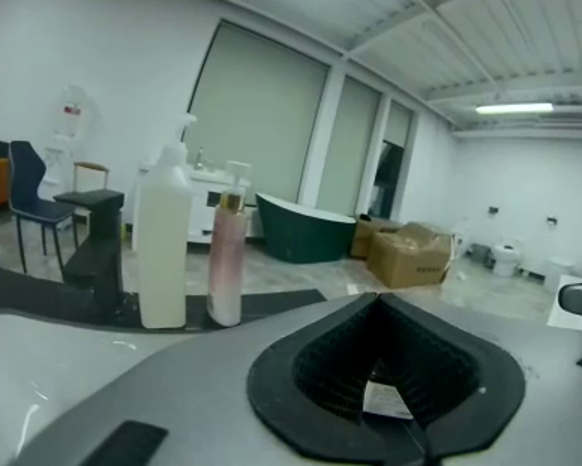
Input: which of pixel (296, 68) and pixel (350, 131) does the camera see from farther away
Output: pixel (350, 131)
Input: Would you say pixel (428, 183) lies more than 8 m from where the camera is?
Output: no
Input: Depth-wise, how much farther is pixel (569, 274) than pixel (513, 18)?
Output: 0.93 m
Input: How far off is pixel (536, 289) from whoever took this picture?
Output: 2.07 m
